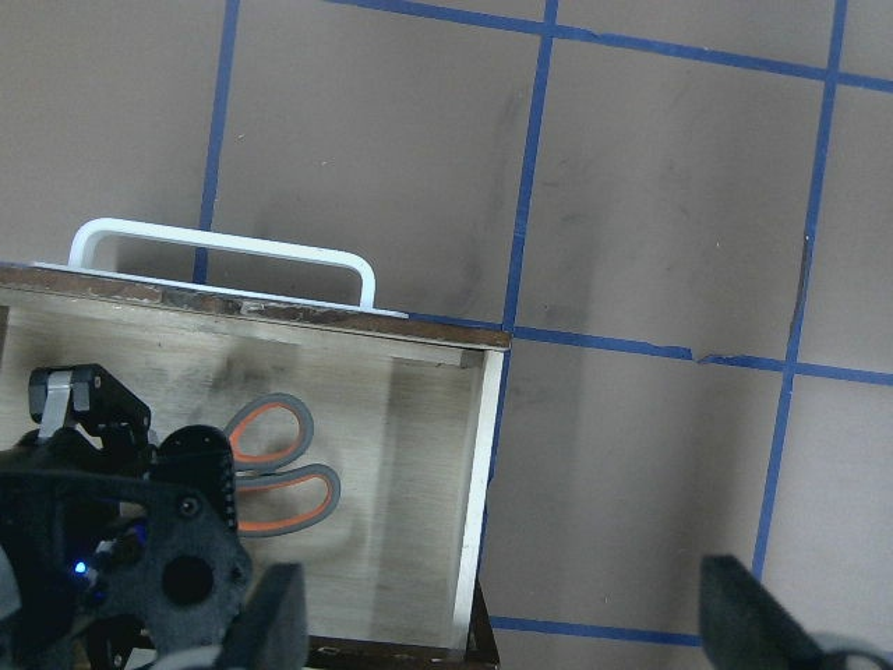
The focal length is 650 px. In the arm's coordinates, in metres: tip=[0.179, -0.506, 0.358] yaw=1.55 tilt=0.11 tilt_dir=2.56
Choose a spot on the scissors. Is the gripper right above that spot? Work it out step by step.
Scissors: at (261, 475)
Spot straight below the gripper: (448, 428)
Offset right in the image ≈ -0.114 m
Offset up in the image ≈ -0.026 m
Image right, in the arm's axes = (cos(yaw), sin(yaw)) = (cos(1.55), sin(1.55)) = (0.021, 1.000)
Image up, in the arm's axes = (-sin(yaw), cos(yaw)) = (-1.000, 0.021)
Move = offset right × image right + offset up × image up = -0.114 × (0.021, 1.000) + (-0.026) × (-1.000, 0.021) = (0.024, -0.115) m
Target = tip + move = (0.179, -0.506) + (0.024, -0.115) = (0.203, -0.621) m
Length of the move = √(0.024² + (-0.115)²) = 0.117 m
Lined up (within 0.02 m)? 0.117 ≥ 0.02, so no
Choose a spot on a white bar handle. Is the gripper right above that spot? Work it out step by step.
White bar handle: at (98, 229)
Spot straight below the gripper: (448, 428)
Offset right in the image ≈ -0.195 m
Offset up in the image ≈ 0.119 m
Image right, in the arm's axes = (cos(yaw), sin(yaw)) = (cos(1.55), sin(1.55)) = (0.021, 1.000)
Image up, in the arm's axes = (-sin(yaw), cos(yaw)) = (-1.000, 0.021)
Move = offset right × image right + offset up × image up = -0.195 × (0.021, 1.000) + 0.119 × (-1.000, 0.021) = (-0.123, -0.193) m
Target = tip + move = (0.179, -0.506) + (-0.123, -0.193) = (0.056, -0.699) m
Length of the move = √((-0.123)² + (-0.193)²) = 0.229 m
Lined up (within 0.02 m)? 0.229 ≥ 0.02, so no
